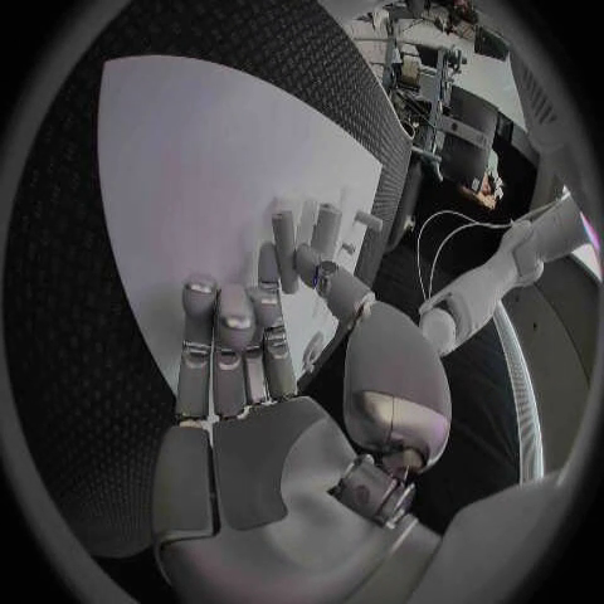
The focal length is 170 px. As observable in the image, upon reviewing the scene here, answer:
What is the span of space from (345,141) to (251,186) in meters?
0.134

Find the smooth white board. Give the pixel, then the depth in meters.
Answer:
(190, 176), 0.072 meters

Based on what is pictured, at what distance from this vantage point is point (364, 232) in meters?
0.331

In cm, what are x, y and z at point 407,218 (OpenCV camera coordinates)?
(96.6, -58.5, 124.1)

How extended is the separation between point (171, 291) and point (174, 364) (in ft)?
0.168

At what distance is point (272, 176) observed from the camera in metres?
0.114

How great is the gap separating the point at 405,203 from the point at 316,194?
1409 mm

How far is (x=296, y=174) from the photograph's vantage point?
0.131 meters

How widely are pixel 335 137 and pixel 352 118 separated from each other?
0.174 feet

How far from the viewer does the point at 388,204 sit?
419mm

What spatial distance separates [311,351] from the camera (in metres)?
0.332

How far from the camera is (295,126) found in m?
0.107

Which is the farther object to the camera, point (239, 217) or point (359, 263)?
point (359, 263)

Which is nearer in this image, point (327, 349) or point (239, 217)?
point (239, 217)

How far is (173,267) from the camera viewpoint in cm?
8.5

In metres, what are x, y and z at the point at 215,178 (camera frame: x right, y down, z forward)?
(-0.049, -0.059, 0.084)

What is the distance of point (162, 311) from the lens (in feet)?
0.289

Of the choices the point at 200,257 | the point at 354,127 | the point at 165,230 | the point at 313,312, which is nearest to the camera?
the point at 165,230
